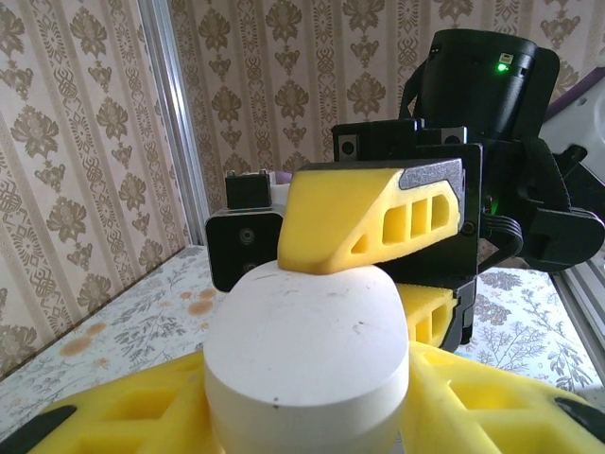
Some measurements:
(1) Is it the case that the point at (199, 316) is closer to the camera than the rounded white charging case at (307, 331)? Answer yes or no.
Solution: no
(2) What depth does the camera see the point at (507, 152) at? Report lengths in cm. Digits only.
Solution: 21.3
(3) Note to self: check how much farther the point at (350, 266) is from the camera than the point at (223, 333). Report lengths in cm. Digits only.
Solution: 2.2
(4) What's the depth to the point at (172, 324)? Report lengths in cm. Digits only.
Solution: 56.1
